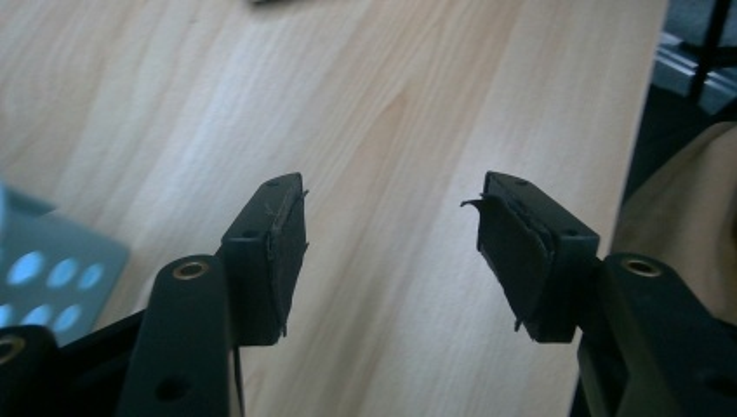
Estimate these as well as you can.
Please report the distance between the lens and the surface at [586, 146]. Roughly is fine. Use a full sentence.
The surface at [586, 146] is at a depth of 8 inches.
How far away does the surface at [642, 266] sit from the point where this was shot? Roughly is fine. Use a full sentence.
From where the picture was taken, the surface at [642, 266] is about 3 inches away.
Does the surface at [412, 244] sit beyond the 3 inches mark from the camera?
yes
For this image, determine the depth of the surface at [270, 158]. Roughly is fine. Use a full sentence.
Measured from the camera, the surface at [270, 158] is 7 inches away.
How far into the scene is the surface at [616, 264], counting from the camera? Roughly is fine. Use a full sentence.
In camera coordinates, the surface at [616, 264] has a depth of 3 inches.
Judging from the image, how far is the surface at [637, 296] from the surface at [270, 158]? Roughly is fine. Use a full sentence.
The distance separating the surface at [637, 296] and the surface at [270, 158] is roughly 6 inches.
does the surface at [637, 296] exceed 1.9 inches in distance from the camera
yes
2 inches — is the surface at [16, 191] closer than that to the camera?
no
